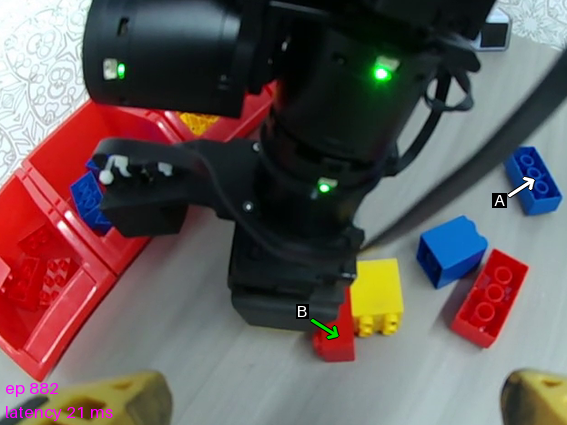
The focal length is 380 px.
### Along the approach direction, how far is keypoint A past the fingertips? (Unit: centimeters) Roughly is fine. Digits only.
21

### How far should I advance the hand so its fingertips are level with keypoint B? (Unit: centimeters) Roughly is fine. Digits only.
11

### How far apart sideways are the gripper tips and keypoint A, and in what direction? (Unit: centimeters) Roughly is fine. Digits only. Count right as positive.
18

